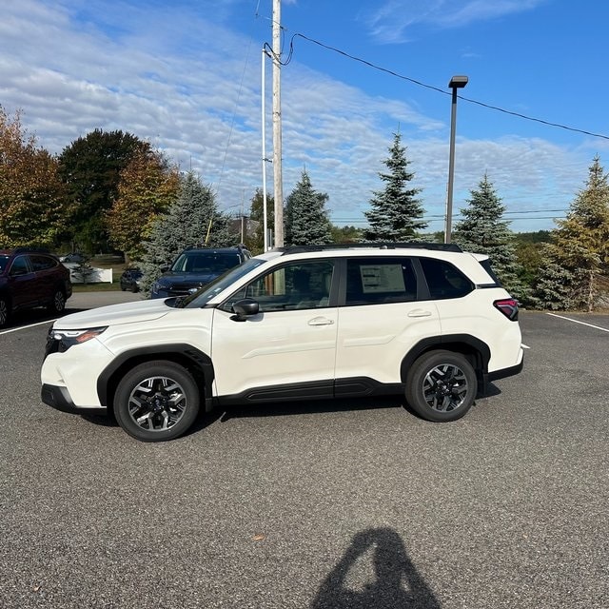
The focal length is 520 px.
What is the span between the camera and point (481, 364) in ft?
17.3

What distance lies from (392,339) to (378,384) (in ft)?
1.54

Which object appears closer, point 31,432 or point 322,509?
point 322,509

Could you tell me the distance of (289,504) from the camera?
11.6 feet

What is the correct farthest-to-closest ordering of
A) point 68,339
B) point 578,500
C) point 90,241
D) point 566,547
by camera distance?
point 90,241
point 68,339
point 578,500
point 566,547

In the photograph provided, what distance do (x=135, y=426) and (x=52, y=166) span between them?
95.2 feet

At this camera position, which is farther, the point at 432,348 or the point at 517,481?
the point at 432,348

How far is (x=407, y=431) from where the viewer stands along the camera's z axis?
16.1 ft

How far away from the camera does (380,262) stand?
5.19m

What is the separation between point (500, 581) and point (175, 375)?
2.98m

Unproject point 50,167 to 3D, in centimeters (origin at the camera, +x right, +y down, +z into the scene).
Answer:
(-1400, -754, 2873)

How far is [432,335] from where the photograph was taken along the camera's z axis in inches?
199

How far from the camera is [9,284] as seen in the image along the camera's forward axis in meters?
11.5

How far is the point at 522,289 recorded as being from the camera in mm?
19859

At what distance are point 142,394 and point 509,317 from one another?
3.67 m

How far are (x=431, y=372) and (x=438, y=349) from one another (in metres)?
0.25

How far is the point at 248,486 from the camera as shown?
3793 millimetres

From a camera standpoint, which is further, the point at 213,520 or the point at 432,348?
the point at 432,348

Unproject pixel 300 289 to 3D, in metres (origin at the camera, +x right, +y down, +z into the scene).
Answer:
(-0.04, -0.14, 5.01)

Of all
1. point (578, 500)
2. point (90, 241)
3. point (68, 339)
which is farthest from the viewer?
point (90, 241)

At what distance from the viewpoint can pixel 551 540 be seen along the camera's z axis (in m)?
3.08

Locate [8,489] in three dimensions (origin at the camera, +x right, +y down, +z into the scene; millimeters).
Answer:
(-2130, 1330, 3738)

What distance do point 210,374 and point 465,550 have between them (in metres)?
2.55
